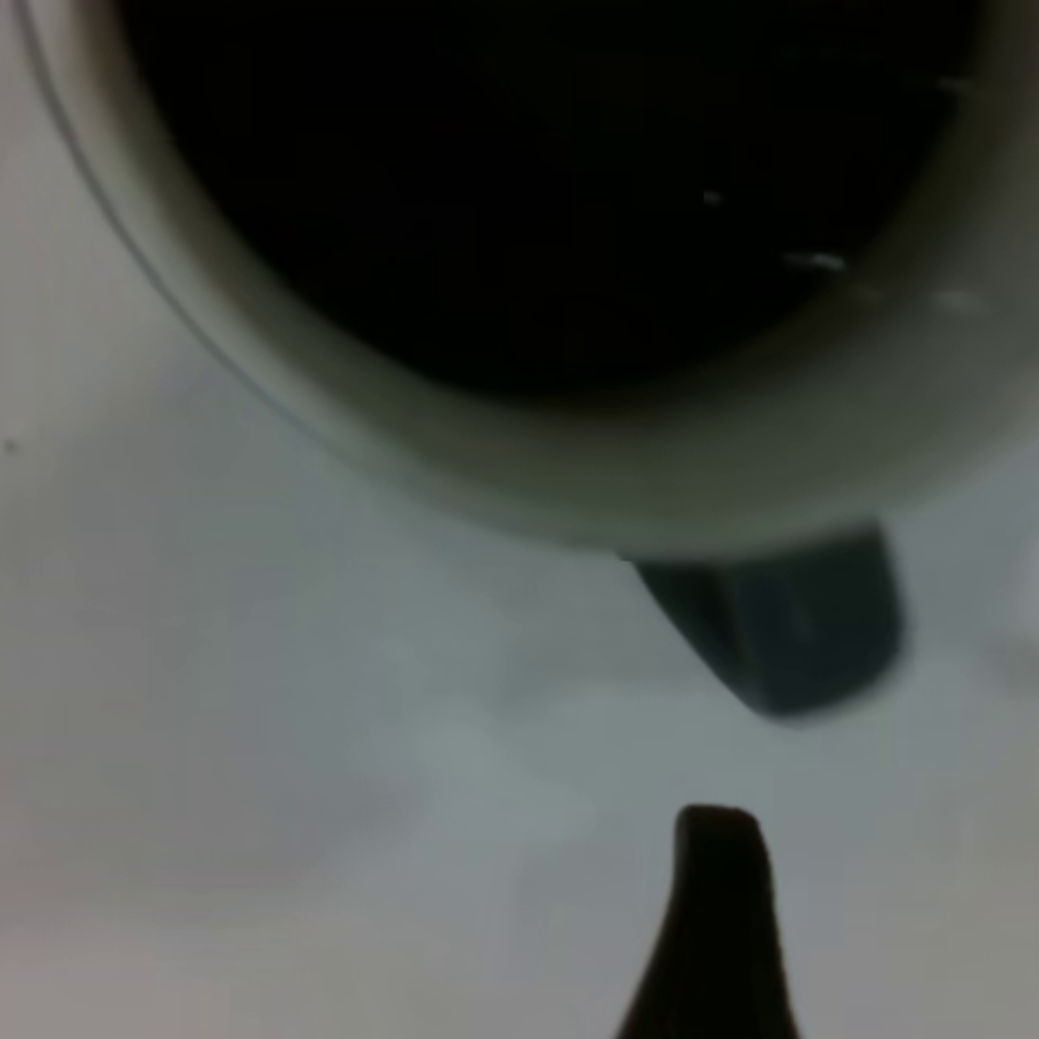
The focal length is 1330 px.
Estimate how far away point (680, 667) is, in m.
0.223
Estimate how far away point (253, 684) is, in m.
0.204
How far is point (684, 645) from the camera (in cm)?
22.2
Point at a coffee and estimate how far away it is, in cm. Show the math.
Pixel: (535, 198)
Opposite edges: (213, 198), (904, 198)
Apparent size = 904 - 213 = 691 px
True size ≈ 10.1 cm
Distance = focal length · true size / apparent size = 1330 · 10.1 / 691 = 19.4 cm
